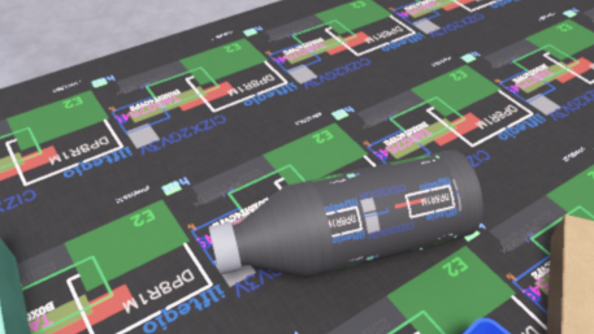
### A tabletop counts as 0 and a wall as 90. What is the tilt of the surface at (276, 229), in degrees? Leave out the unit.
37

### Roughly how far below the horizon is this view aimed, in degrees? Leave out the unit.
45

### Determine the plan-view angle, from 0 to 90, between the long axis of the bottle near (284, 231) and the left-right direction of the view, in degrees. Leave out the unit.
16

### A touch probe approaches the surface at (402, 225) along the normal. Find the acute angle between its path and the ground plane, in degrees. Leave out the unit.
31

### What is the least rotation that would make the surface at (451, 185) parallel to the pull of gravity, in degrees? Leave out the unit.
64

